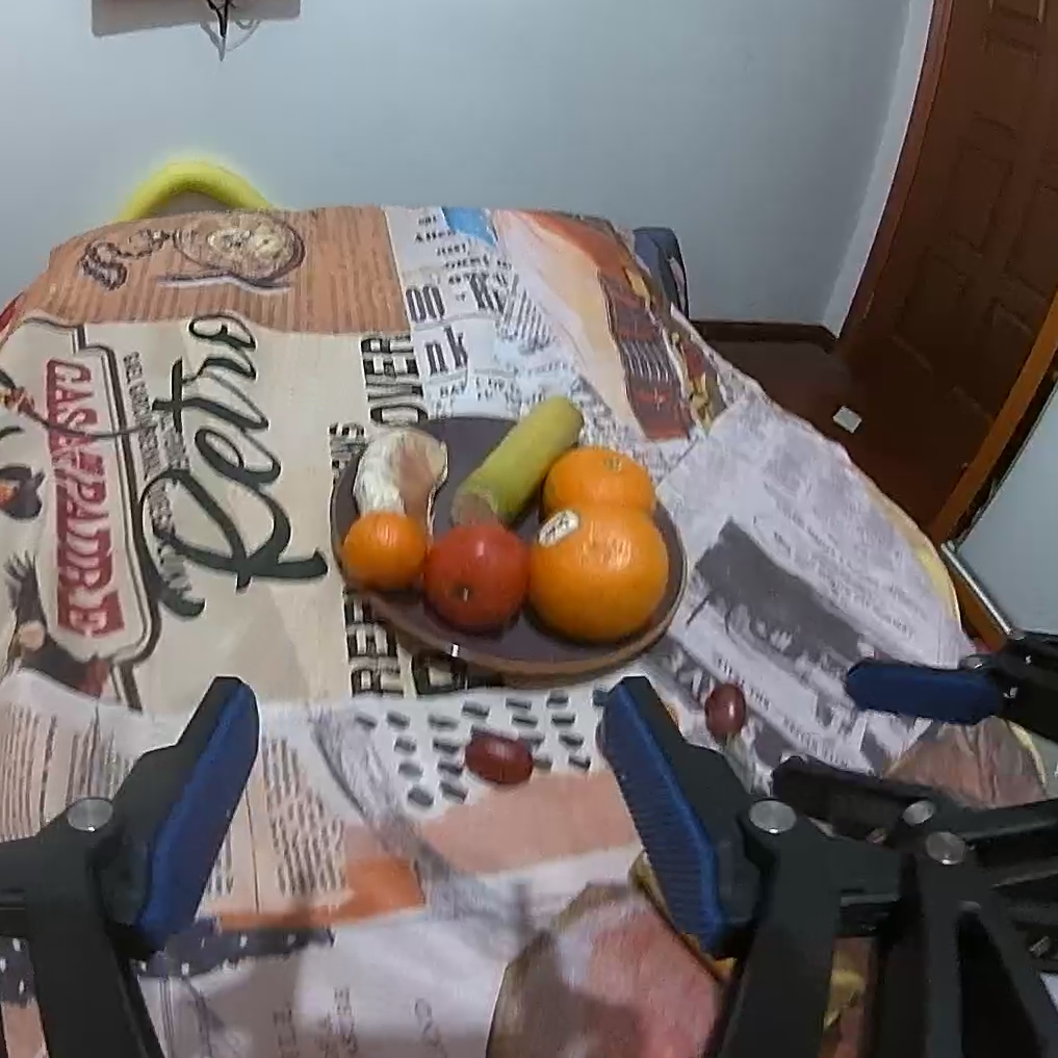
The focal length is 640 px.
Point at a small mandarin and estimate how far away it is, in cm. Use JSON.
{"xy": [384, 547], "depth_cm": 27.6}
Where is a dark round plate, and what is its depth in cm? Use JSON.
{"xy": [663, 628], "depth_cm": 31.4}
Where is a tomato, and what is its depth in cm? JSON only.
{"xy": [478, 576], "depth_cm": 27.4}
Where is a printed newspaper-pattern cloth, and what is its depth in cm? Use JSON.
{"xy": [184, 436], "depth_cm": 37.3}
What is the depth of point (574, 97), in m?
1.23
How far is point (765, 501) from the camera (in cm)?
39.6
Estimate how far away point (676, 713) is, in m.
0.28
